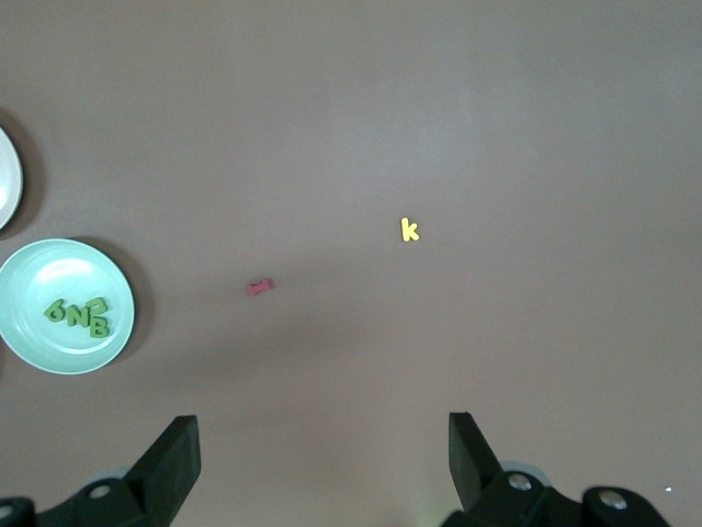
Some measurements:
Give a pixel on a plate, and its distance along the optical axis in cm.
(34, 340), 62.2 centimetres
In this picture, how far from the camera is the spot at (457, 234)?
The depth is 62.0 centimetres.
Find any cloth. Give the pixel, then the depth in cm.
I'd need a view that shows the cloth, and this one doesn't.
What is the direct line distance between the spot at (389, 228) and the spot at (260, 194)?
Best guess: 19.2 centimetres.
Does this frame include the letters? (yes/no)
Yes.
